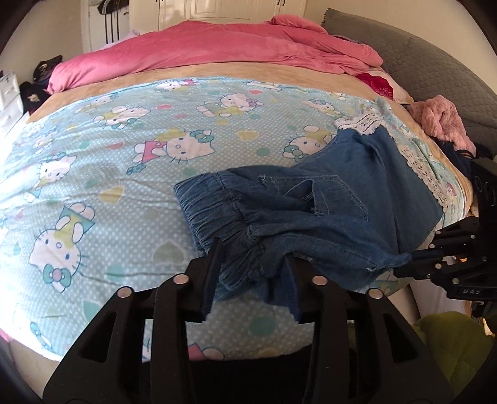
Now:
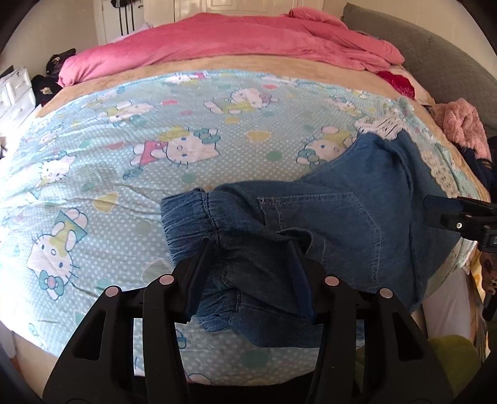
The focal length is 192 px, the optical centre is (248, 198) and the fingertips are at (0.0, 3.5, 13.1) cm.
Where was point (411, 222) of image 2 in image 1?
[391, 201]
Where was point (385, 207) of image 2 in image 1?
[367, 188]
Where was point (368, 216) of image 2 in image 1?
[353, 195]
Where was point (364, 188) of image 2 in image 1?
[346, 174]
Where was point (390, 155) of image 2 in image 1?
[367, 149]
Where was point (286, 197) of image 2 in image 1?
[281, 177]
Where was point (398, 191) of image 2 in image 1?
[377, 177]
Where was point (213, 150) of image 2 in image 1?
[208, 148]
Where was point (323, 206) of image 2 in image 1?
[314, 186]
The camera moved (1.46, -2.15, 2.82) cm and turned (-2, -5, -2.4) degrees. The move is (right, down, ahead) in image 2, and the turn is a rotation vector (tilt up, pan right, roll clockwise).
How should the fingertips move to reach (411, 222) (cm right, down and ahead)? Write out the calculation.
In image 1: (391, 201)
Lens distortion: too large to triangulate
Depth ≈ 16.6 cm
Right of the camera ≈ 19.5 cm
Down from the camera ≈ 2.9 cm
Offset = (right, down, depth) − fingertips = (19.5, 2.9, 16.6) − (0.0, 3.5, 13.1) = (19.5, -0.6, 3.5) cm
If I closed now, would that point be between the fingertips? no
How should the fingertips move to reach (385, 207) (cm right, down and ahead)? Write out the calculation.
In image 1: (367, 188)
Lens distortion: too large to triangulate
Depth ≈ 17.6 cm
Right of the camera ≈ 15.5 cm
Down from the camera ≈ 1.1 cm
Offset = (right, down, depth) − fingertips = (15.5, 1.1, 17.6) − (0.0, 3.5, 13.1) = (15.5, -2.4, 4.5) cm
If I closed now, would that point be between the fingertips? no
